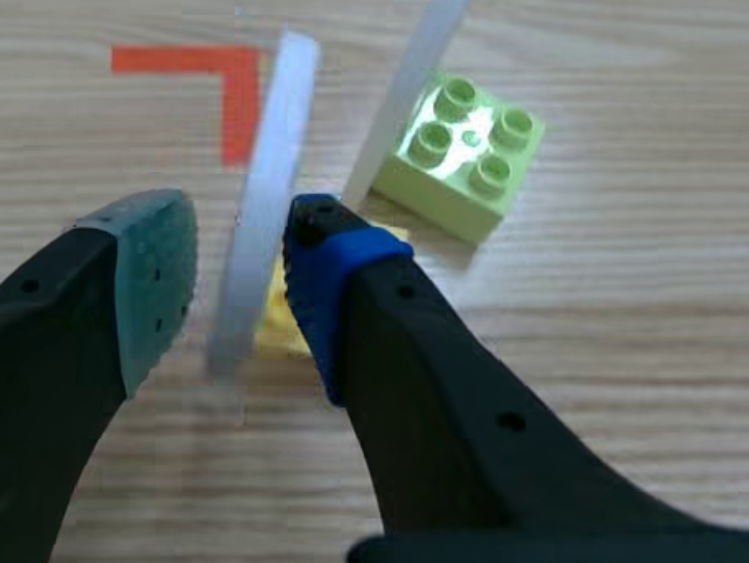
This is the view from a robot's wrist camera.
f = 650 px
Question: Give your best guess for how wide the green brick is. In millimetres, please. Number only.
Answer: 30

Question: What's the distance to the green brick from the camera position, in millimetres? Number only.
Answer: 159

